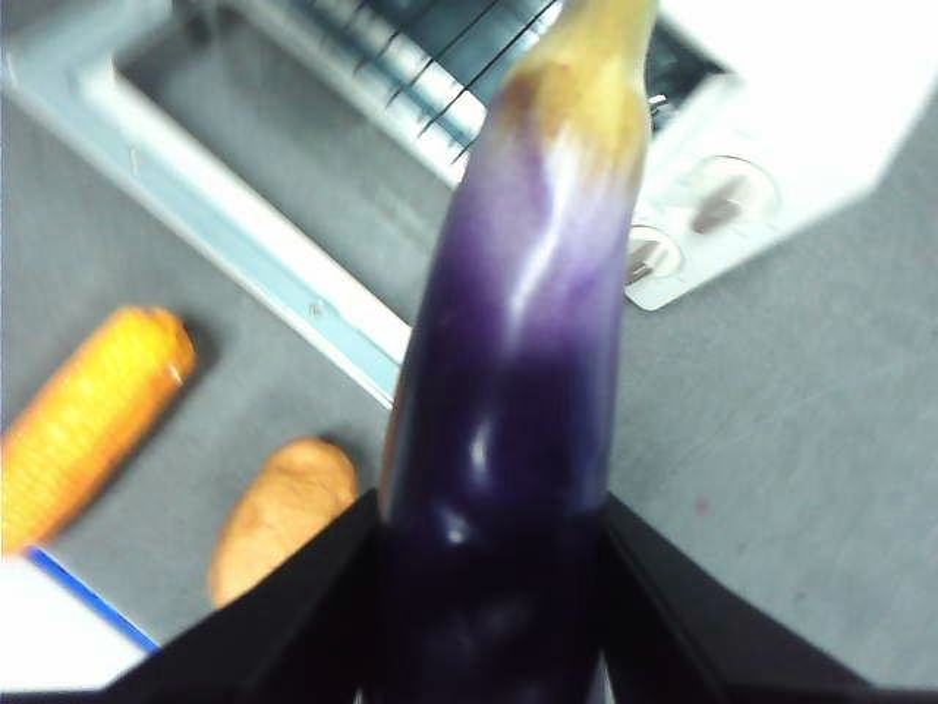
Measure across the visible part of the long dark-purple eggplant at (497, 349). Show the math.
Actual size ≈ 2.8 cm
Edge pixels: (411, 341), (616, 361)
Apparent size = sqrt((616 - 411)^2 + (361 - 341)^2) = 206 px
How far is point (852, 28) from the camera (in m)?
0.279
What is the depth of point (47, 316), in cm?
35.0
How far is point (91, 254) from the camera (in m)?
0.364
